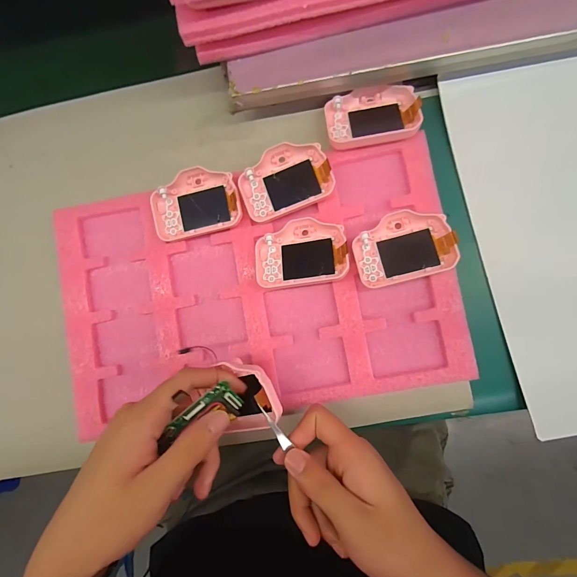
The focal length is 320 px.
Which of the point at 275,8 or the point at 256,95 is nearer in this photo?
the point at 275,8

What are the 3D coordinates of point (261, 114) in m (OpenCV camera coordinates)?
(-0.028, -0.178, 0.330)

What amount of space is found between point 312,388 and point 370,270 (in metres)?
0.12

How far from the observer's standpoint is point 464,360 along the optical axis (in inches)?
11.10

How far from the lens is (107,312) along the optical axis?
319mm

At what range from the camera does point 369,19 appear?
267mm

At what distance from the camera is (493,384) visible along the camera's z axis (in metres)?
0.29

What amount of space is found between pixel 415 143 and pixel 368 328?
17.7 cm

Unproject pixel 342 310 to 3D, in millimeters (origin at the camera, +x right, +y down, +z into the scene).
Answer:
(50, 20, 297)

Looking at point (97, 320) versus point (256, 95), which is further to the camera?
point (97, 320)

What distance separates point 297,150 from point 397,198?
104 millimetres

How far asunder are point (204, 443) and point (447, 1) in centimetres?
39.5

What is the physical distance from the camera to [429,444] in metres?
0.43

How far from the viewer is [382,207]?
0.996 feet

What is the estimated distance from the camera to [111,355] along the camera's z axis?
12.57 inches

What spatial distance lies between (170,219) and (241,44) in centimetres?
16.3

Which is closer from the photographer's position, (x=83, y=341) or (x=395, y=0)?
(x=395, y=0)

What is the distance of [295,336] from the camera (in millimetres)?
304

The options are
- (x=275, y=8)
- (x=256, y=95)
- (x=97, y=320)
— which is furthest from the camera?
(x=97, y=320)

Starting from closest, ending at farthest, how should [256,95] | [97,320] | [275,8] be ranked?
1. [275,8]
2. [256,95]
3. [97,320]

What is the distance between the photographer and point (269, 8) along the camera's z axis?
24.6cm

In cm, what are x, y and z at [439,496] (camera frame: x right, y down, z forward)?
(19.9, 27.3, 42.4)

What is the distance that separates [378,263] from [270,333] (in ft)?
0.39
